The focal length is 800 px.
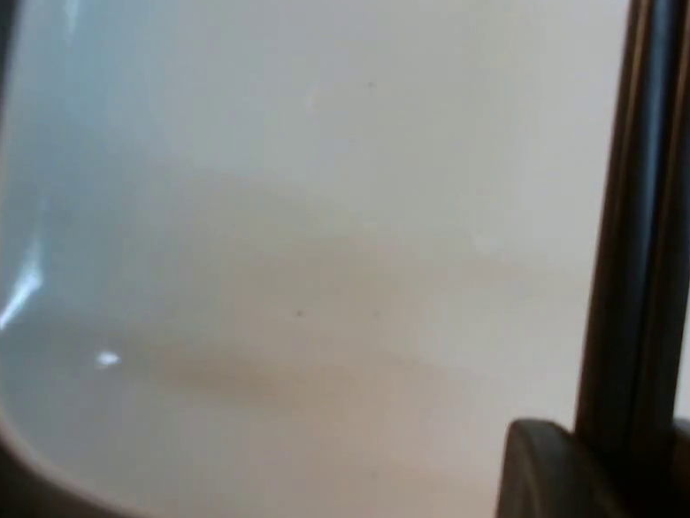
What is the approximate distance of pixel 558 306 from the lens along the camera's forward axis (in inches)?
7.62

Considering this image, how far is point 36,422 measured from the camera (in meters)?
0.196

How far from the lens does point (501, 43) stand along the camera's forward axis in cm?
17.9

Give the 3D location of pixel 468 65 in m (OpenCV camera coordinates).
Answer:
(0.027, -0.043, 0.180)

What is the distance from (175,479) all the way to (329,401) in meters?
0.044

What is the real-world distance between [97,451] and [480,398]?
9.6 centimetres

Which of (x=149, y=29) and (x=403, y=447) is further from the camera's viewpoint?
(x=403, y=447)

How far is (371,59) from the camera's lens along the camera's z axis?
179 mm

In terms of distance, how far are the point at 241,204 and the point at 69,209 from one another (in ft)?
0.127

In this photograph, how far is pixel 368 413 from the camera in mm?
199

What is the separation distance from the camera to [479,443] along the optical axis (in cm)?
20.0

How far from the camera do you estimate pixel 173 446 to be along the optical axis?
19.9 cm

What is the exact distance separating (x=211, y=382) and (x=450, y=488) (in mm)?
66

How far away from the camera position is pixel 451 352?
196 millimetres

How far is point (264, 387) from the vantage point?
0.197m

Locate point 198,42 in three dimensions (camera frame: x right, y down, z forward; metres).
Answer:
(-0.032, -0.048, 0.176)

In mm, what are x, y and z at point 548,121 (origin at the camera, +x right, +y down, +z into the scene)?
(46, -31, 183)

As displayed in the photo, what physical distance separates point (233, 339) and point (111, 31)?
76mm

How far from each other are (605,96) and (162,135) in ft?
0.326
